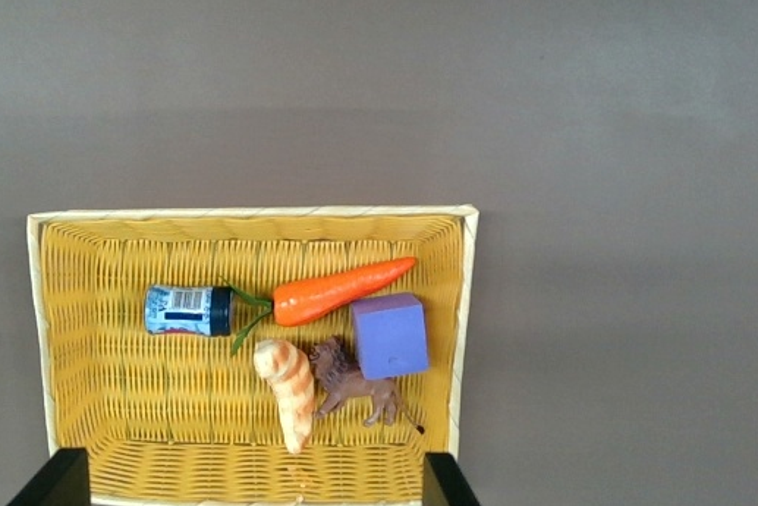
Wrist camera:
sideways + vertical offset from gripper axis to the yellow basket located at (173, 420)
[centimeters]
11.2 cm to the left and 15.0 cm down
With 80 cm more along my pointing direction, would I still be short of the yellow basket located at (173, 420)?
No
